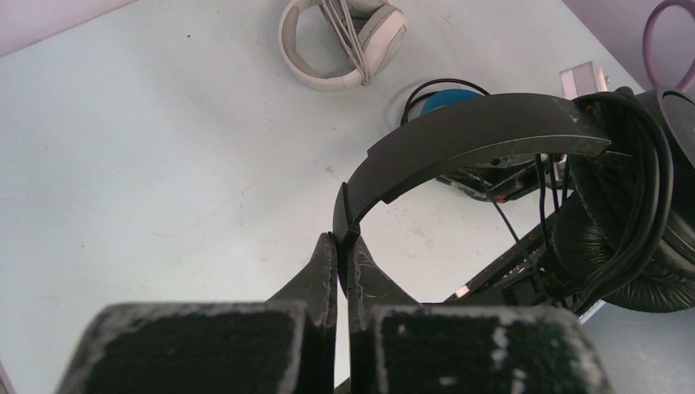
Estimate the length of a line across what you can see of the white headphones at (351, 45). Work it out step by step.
Real size ~ 19.0 cm
Edges: (280, 45), (399, 45)
Size in pixels = 399 - 280 = 119 px
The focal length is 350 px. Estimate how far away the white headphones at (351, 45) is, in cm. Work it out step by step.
Distance = focal length * real size / size in pixels = 350 * 19.0 / 119 = 55.9 cm
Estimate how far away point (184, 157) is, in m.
0.542
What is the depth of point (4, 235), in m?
0.485
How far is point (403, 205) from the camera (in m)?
0.562
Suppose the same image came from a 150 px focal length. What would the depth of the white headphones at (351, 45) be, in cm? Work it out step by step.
Distance = focal length * real size / size in pixels = 150 * 19.0 / 119 = 23.9 cm
